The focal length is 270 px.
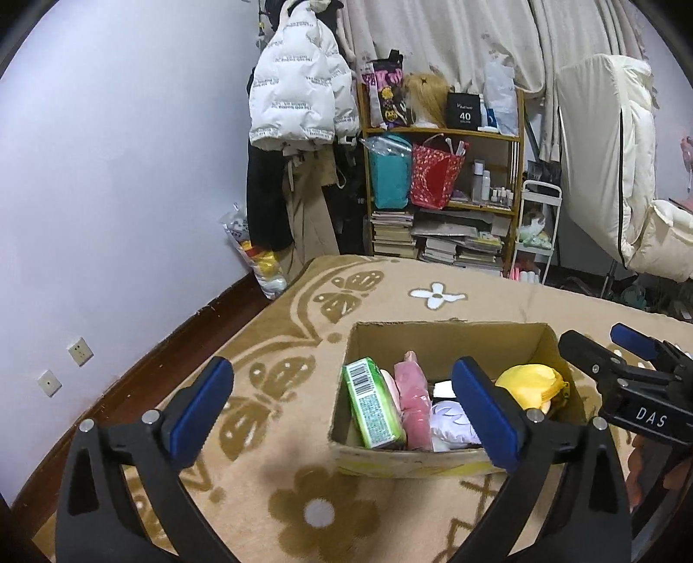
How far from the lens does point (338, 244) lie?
1.29 m

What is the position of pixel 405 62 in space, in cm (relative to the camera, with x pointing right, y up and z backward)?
(29.3, 103.1, -90.8)

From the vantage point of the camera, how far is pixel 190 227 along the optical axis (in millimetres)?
1004

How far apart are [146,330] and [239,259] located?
0.60 m

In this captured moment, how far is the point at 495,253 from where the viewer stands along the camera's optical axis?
1.11 meters

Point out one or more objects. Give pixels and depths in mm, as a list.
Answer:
- green tissue pack (373,407): 188 mm
- open cardboard box (433,342): 291 mm
- tan rug (303,498): 215 mm
- crowded shelf (442,173): 940 mm
- yellow plush (531,386): 182 mm
- hanging white jacket (299,95): 726 mm

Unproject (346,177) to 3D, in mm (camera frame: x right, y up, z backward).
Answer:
(19, 512, -1239)

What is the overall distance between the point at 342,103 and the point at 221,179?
2.101 ft

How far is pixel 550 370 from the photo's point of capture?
8.17 inches

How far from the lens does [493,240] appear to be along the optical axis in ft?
3.58

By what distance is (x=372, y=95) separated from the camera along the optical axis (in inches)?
35.45

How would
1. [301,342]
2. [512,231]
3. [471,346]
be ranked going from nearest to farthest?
[471,346], [301,342], [512,231]

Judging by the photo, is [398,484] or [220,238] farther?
[220,238]

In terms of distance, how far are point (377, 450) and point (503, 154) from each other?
137.1 centimetres

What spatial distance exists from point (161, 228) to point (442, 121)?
1.25 meters

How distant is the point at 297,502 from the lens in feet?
0.69

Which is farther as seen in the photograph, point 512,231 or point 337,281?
point 512,231

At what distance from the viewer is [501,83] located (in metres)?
0.71
